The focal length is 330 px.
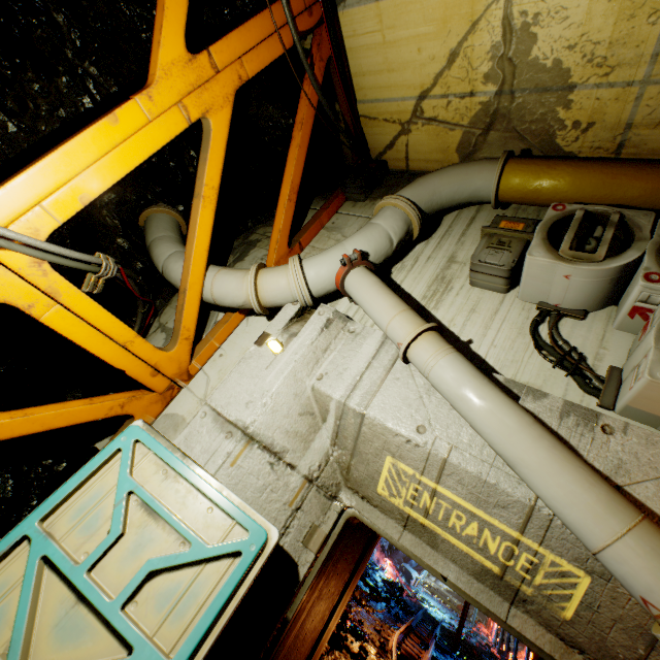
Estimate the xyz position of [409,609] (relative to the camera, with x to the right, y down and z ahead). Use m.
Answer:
(3.58, 12.53, 14.77)

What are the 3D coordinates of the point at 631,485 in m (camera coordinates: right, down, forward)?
(1.96, 1.01, 2.14)

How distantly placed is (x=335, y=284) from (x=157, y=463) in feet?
8.06

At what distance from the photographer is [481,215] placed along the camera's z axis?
440cm

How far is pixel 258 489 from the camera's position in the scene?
9.83 feet

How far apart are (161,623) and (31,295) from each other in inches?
104

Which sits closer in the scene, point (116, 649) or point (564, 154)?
point (116, 649)

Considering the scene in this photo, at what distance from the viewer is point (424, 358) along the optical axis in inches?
110

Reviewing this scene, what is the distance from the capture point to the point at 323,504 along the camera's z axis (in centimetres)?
309

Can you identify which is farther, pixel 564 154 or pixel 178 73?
pixel 564 154

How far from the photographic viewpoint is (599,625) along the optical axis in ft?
6.80

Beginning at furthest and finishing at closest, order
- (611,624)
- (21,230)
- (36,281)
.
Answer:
1. (36,281)
2. (21,230)
3. (611,624)

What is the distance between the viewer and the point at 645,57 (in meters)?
3.06

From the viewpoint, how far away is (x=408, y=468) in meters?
2.76

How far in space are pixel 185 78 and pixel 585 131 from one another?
169 inches

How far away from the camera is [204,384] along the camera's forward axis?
4.14 metres

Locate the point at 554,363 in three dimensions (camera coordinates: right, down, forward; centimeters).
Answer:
(200, 30, 294)

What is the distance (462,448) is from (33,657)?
310cm

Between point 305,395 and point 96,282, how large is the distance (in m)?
2.35

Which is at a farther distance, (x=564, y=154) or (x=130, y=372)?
(x=564, y=154)

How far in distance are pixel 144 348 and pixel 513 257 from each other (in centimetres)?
402

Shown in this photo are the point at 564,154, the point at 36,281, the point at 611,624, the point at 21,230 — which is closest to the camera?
the point at 611,624

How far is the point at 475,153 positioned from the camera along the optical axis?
181 inches
